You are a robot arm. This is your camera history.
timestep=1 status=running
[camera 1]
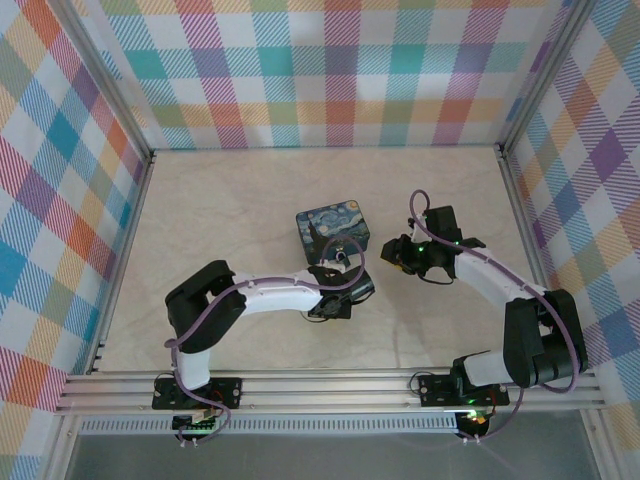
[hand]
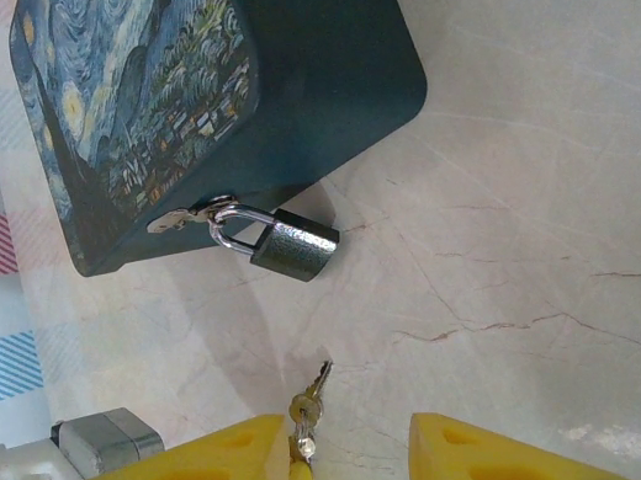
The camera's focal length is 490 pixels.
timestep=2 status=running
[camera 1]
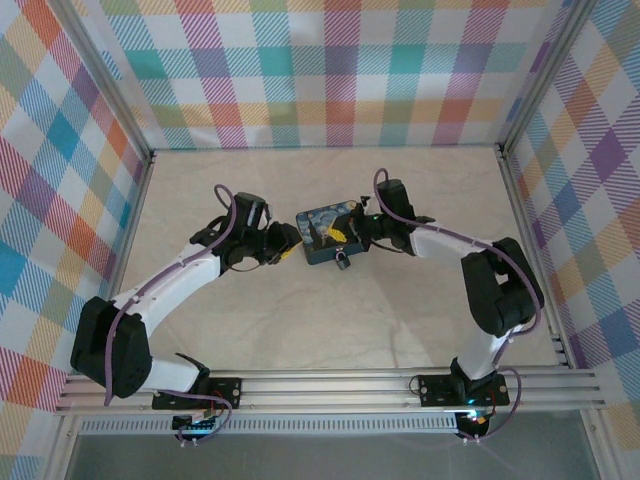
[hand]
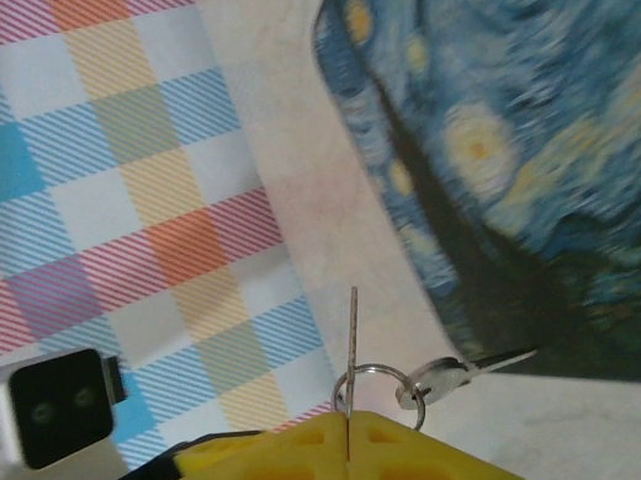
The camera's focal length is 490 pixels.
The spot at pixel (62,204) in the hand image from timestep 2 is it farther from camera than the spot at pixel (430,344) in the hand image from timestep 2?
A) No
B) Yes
B
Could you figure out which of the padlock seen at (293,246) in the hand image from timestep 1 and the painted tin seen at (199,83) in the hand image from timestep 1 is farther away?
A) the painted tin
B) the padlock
B
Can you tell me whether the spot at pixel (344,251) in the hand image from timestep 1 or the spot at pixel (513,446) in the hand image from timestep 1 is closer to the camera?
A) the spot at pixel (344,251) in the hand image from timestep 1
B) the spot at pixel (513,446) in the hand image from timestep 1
B
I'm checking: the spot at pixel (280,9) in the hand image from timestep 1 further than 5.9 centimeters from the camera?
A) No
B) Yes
B
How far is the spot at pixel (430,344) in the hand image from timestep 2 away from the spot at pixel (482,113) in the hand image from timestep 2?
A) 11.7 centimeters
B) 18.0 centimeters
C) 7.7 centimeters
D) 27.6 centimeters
D
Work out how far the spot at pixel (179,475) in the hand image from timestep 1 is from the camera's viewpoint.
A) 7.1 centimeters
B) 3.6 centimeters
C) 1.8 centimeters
A
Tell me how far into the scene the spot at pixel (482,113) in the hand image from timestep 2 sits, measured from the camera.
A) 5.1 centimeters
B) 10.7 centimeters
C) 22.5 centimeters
B
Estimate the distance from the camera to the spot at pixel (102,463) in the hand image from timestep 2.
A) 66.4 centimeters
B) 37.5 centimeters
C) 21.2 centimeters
C
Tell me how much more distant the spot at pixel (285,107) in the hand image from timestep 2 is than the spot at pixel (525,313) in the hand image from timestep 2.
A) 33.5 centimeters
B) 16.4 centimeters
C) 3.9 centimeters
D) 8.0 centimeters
A
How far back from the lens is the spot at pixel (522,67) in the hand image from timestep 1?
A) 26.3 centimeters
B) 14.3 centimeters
B
